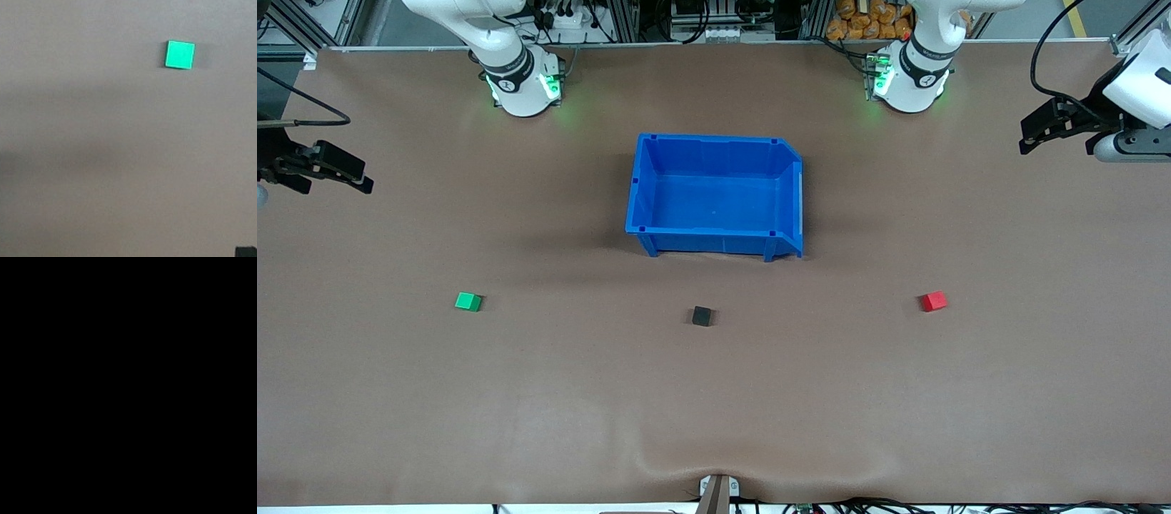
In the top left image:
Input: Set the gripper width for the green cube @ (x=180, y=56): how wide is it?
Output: 4.1 cm
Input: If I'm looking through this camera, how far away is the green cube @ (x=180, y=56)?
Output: 56.6 cm
